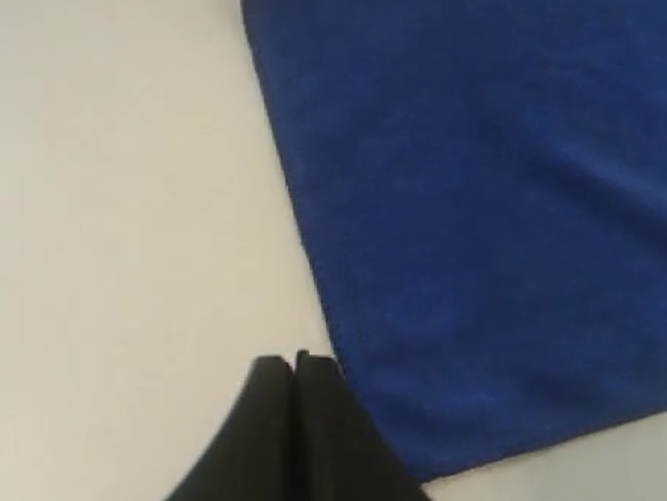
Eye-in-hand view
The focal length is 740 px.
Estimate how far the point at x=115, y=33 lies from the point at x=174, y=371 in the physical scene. 184 millimeters
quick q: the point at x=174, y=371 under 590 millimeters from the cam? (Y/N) Y
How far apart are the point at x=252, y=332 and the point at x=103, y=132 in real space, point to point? 126 millimeters
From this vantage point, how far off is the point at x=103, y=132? 358 millimeters
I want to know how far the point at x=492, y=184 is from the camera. 356 millimeters
